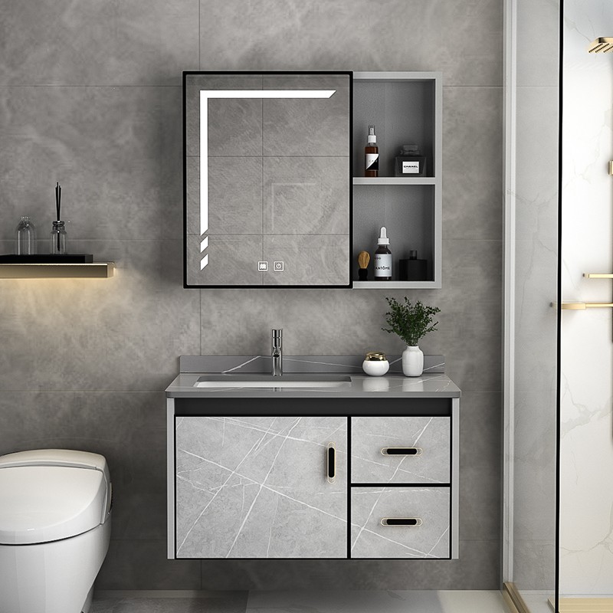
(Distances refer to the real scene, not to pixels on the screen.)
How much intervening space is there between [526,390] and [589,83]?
39.3 inches

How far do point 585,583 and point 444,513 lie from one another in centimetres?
58

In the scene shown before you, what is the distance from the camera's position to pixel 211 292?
2.50 meters

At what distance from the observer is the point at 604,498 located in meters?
2.27

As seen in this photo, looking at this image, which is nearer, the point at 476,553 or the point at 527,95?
the point at 527,95

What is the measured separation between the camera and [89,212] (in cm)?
247

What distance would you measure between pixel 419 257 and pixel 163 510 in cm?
131

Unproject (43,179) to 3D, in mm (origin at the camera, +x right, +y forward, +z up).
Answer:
(-934, 2465, 450)

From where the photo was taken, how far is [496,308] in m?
2.51

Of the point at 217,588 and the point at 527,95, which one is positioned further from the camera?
the point at 217,588

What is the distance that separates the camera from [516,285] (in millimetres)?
2326

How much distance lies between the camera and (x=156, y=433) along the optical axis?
2.53 m

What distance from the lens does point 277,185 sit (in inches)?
92.9

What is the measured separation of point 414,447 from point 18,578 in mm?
1188

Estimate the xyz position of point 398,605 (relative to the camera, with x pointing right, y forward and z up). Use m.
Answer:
(0.32, 2.43, -1.05)

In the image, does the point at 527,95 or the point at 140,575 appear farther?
the point at 140,575

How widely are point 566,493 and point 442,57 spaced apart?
1.55 metres

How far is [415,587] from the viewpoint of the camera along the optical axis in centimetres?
254

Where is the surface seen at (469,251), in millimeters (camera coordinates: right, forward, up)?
(583, 2490, 196)

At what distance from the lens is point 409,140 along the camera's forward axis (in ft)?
8.13

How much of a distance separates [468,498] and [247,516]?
2.83ft
